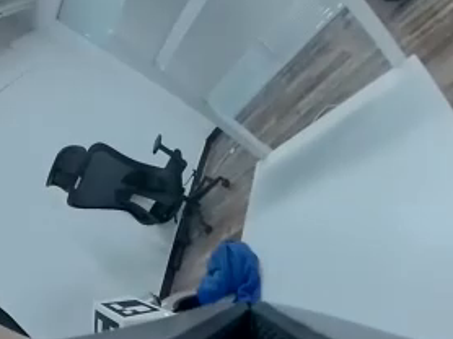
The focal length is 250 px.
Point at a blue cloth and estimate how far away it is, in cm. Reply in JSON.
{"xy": [235, 272], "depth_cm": 36.6}
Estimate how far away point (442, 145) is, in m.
0.23
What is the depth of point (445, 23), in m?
0.84
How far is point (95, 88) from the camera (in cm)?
218.3
